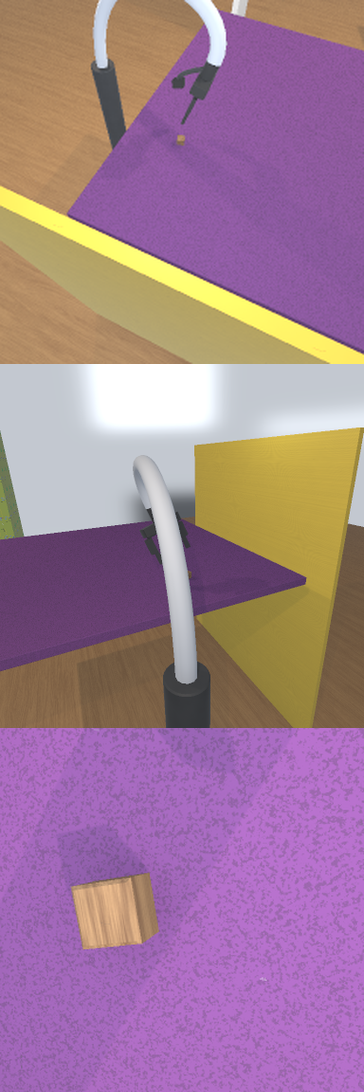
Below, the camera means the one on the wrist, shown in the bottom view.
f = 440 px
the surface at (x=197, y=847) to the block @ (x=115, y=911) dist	4 cm
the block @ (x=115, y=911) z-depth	16 cm
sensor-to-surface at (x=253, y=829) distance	17 cm
